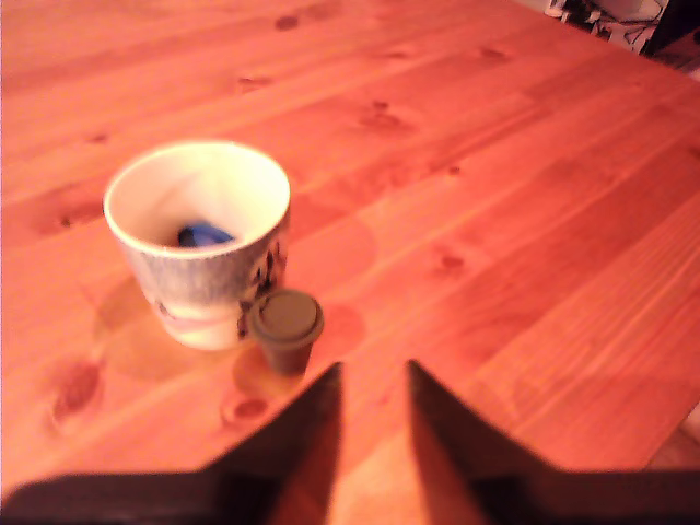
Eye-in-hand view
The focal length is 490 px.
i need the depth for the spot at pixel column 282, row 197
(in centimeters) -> 24.0 cm.
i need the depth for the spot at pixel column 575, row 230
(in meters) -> Looks like 0.359 m.
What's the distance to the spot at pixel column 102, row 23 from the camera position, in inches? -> 20.9 in or so.
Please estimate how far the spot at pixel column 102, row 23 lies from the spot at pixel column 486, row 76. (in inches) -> They're about 16.2 in apart.
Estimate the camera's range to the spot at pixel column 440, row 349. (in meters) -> Estimated at 0.280 m.
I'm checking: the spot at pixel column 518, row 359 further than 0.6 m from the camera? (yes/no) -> no
